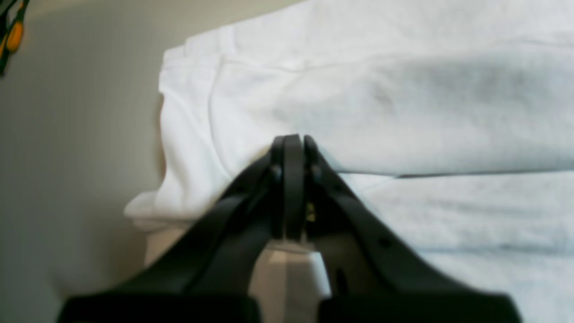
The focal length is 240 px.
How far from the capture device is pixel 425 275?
53 mm

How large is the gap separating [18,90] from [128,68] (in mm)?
198

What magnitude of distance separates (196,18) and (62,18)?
0.21 metres

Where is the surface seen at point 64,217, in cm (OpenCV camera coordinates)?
(-18.2, 4.3, 19.3)

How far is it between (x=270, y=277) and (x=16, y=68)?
39.4 centimetres

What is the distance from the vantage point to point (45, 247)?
197 millimetres

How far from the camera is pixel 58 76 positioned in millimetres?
234

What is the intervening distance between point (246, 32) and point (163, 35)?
2.83 inches

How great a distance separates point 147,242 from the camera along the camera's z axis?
0.507 ft

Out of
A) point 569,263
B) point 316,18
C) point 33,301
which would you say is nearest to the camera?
point 569,263

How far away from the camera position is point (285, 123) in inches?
5.11

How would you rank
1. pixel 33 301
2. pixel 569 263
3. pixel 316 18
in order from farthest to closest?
1. pixel 33 301
2. pixel 316 18
3. pixel 569 263

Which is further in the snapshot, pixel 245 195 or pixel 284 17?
pixel 284 17

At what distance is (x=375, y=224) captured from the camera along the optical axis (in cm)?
6.9

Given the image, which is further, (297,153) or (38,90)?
(38,90)

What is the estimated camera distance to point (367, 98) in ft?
0.40

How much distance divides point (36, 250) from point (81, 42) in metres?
0.19

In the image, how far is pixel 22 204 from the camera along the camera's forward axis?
0.22 metres

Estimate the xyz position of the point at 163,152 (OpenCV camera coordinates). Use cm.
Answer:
(-8.4, -0.7, 15.9)

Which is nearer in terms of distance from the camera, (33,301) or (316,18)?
(316,18)

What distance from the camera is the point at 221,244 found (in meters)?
0.07

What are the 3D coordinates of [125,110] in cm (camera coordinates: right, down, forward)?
(-12.4, -4.0, 18.0)
